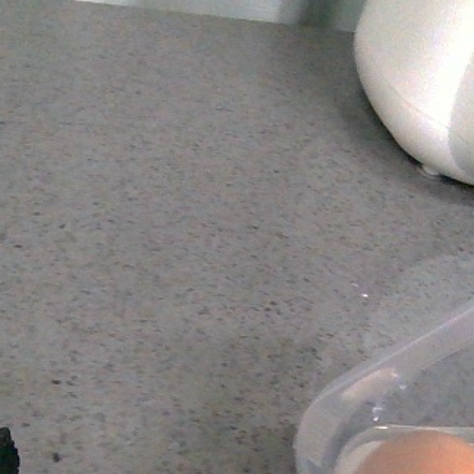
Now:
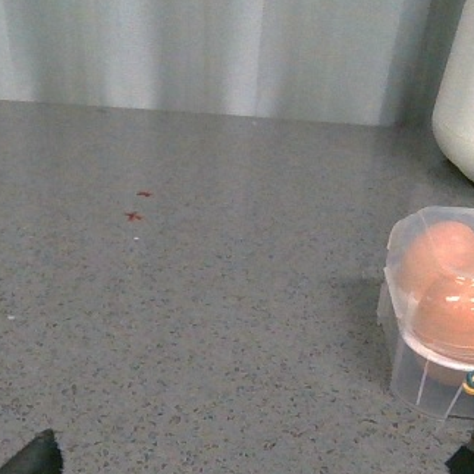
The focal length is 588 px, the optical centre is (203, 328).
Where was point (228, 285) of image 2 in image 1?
[72, 471]
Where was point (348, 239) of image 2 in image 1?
[255, 308]
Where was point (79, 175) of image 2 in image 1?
out of view
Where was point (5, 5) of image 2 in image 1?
out of view
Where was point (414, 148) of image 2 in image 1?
[325, 73]
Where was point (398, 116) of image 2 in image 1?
[301, 9]
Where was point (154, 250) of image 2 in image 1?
out of view
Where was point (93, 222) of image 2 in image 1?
out of view
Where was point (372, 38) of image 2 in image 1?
out of view
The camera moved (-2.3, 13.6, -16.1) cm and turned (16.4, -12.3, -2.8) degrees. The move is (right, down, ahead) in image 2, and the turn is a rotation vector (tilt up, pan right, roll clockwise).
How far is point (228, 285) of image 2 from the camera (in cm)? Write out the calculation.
Same point in image 1: (72, 471)
Lens distortion: small
Corrected for the turn = (72, 471) rotated by (-16.4, 12.3, 2.8) degrees = (182, 657)
Disparity in y = 657 - 285 = 372 px
Pixels from centre = 657 - 328 = 329 px
Depth = (focal length × move down - pixels from centre × move ahead) / disparity = (588 × 13.6 - 329 × (-16.1)) / 372 = (7996.8 - (-5296.9)) / 372 = 13293.7 / 372 = 35.7 cm
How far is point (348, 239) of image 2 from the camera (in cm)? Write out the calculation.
Same point in image 1: (255, 308)
Lens distortion: small
Corrected for the turn = (255, 308) rotated by (-16.4, 12.3, 2.8) degrees = (388, 489)
Disparity in y = 489 - 239 = 250 px
Pixels from centre = 489 - 328 = 161 px
Depth = (focal length × move down - pixels from centre × move ahead) / disparity = (588 × 13.6 - 161 × (-16.1)) / 250 = (7996.8 - (-2592.1)) / 250 = 10588.9 / 250 = 42.4 cm
